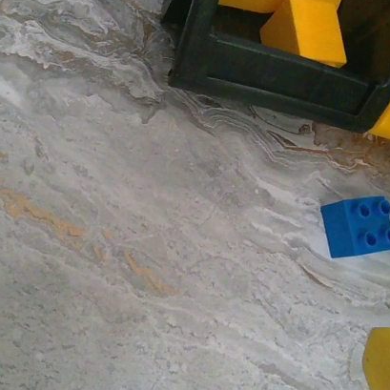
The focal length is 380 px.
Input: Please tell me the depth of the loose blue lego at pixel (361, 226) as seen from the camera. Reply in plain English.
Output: The camera is separated from the loose blue lego at pixel (361, 226) by 212 mm.
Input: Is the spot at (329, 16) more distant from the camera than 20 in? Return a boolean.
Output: false
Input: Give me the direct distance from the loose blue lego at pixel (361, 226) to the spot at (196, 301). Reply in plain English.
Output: The direct distance between the loose blue lego at pixel (361, 226) and the spot at (196, 301) works out to 102 mm.
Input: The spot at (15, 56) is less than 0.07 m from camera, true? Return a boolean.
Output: false
